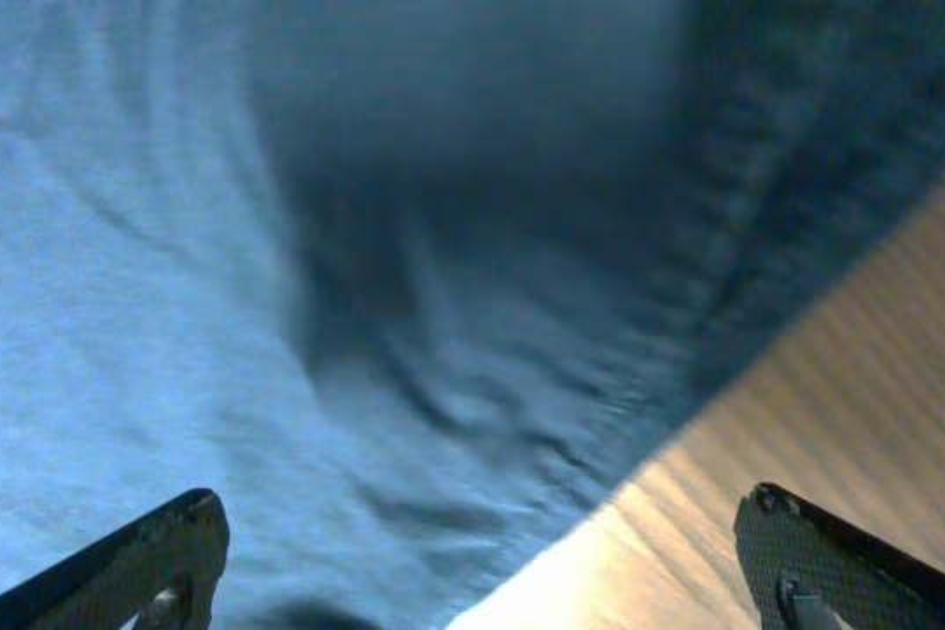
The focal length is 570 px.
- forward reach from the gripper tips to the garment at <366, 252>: 4 centimetres
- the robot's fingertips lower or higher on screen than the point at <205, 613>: higher
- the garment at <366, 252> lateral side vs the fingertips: left
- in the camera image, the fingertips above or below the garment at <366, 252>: below
